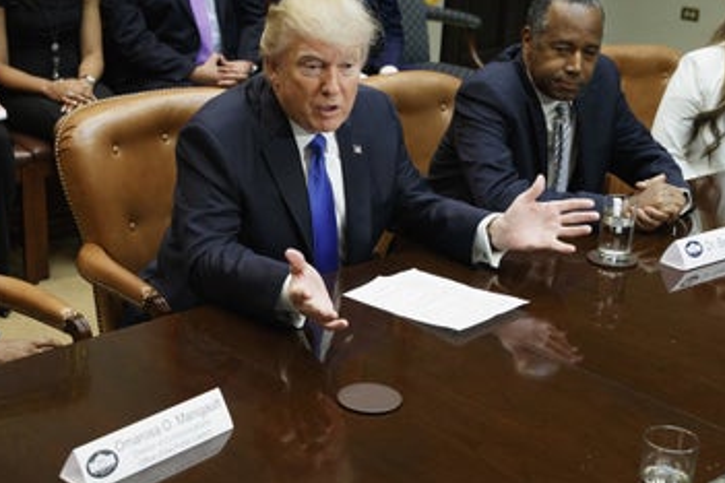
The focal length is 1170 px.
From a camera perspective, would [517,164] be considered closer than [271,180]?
No

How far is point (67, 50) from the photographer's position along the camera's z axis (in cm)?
435

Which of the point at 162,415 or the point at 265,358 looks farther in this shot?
the point at 265,358

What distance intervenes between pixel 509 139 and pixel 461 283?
69cm

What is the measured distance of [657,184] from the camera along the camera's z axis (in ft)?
8.25

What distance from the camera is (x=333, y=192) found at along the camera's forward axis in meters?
2.30

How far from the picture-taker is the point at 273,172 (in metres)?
2.18

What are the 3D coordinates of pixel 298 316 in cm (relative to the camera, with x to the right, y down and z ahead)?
(-10, 12, 187)

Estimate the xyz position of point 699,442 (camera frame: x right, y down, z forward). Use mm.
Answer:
(436, 262, 1532)

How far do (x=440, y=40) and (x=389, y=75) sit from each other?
3.61 m

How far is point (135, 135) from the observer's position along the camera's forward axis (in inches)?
102

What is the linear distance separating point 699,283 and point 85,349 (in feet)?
3.67

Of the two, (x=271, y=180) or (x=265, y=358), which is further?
(x=271, y=180)

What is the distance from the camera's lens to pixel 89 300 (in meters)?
3.93

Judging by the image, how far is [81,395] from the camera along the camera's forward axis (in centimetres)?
160

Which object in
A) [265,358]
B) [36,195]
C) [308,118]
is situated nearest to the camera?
[265,358]

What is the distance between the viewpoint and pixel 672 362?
5.93 ft

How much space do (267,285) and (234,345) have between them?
127 millimetres

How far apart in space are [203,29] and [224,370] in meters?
3.08

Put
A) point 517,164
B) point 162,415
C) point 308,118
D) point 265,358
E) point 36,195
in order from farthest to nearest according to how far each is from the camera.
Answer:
point 36,195
point 517,164
point 308,118
point 265,358
point 162,415

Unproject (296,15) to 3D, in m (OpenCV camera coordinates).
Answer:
(-0.12, -0.41, 2.14)

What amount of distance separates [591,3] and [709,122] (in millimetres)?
728

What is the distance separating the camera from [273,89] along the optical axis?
2220 mm
